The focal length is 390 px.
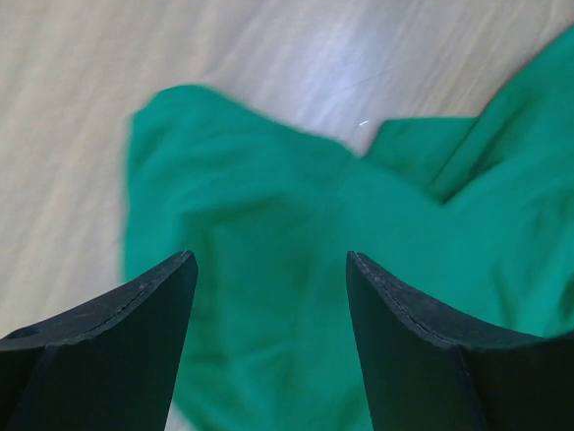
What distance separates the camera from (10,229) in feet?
0.72

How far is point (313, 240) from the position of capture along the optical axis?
0.22 m

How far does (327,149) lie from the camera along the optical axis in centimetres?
21.3

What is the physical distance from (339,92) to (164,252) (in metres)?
0.13

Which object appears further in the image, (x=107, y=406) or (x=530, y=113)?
(x=530, y=113)

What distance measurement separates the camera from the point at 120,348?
0.272 ft

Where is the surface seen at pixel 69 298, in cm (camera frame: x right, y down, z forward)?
(-12.7, 4.9, 22.2)

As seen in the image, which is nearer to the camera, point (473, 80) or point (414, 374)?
point (414, 374)

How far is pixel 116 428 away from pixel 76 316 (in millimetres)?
26

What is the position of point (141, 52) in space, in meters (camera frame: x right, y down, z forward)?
(-0.081, -0.090, 0.212)

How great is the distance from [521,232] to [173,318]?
19.4cm

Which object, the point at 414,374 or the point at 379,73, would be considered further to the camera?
the point at 379,73

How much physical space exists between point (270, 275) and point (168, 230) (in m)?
0.06

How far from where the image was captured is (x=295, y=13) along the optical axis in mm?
210

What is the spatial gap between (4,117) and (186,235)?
0.402 feet

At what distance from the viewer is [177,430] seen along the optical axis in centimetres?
22.7

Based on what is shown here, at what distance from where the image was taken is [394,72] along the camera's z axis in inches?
8.35

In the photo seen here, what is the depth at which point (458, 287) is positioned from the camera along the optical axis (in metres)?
0.22

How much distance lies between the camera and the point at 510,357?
4.4 cm

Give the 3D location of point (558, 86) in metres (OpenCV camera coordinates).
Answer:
(0.149, -0.071, 0.210)

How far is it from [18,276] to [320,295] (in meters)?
0.18
